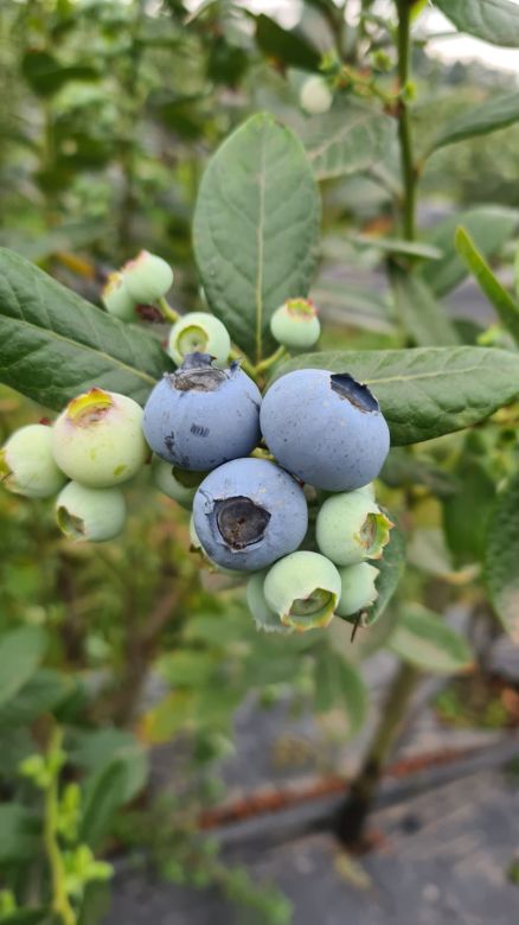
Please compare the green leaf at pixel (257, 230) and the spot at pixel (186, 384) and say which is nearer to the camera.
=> The spot at pixel (186, 384).
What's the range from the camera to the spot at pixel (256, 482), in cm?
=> 14.4cm.
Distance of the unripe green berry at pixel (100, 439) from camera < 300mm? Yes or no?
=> Yes.
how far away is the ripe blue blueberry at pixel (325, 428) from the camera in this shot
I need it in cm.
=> 14.2cm.
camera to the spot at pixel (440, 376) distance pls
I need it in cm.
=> 16.2cm.
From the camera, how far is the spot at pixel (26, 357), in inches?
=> 6.4in.
